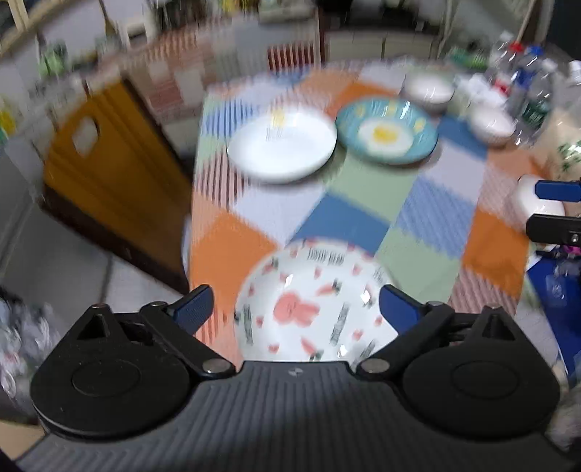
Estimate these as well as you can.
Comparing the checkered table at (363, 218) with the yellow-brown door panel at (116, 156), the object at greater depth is the yellow-brown door panel.
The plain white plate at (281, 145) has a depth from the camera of 0.511 m.
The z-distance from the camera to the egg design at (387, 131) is 0.502 m.
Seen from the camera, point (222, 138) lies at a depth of 0.554 m.
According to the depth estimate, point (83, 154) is 0.406 m from the camera.
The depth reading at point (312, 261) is 0.362 m.
